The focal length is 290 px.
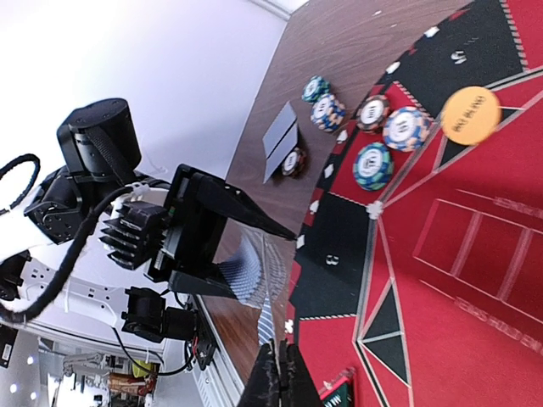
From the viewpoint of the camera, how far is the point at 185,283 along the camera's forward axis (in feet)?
0.682

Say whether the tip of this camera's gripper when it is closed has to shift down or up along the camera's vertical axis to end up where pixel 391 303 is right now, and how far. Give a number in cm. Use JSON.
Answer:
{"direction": "down", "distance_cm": 2.2}

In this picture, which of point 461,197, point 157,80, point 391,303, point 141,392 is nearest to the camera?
point 461,197

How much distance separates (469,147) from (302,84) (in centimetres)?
32.3

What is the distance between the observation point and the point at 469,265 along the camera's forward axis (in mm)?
149

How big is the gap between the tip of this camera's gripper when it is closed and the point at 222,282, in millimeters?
127

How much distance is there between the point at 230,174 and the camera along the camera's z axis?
615mm

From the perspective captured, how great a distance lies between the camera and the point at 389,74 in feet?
0.862

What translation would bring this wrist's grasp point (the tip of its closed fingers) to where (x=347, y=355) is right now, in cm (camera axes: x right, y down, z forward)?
(5.7, 7.2, 11.6)

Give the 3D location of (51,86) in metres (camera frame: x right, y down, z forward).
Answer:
(-0.507, -0.258, 0.477)

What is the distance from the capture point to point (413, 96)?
0.749 ft

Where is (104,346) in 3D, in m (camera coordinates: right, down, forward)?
(-0.462, 0.393, 0.615)

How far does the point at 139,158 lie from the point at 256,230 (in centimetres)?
12.8

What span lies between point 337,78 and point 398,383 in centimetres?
35.0

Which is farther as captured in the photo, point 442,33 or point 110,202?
point 442,33

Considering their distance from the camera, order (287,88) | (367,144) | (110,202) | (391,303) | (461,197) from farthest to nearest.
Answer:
(287,88), (367,144), (391,303), (461,197), (110,202)

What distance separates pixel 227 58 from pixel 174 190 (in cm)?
54.7

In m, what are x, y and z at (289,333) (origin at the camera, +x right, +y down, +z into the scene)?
(0.015, 0.139, 0.281)

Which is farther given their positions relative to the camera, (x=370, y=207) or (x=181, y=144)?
(x=181, y=144)

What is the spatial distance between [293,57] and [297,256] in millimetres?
394

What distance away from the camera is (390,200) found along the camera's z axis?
225 mm

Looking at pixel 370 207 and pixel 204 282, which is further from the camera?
pixel 370 207

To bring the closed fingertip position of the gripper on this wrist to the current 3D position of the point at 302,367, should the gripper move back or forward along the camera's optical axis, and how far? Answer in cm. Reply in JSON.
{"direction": "back", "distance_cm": 1.9}

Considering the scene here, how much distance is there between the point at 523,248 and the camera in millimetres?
120

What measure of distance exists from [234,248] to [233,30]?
0.534m

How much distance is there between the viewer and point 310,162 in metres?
0.353

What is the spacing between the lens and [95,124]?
191 mm
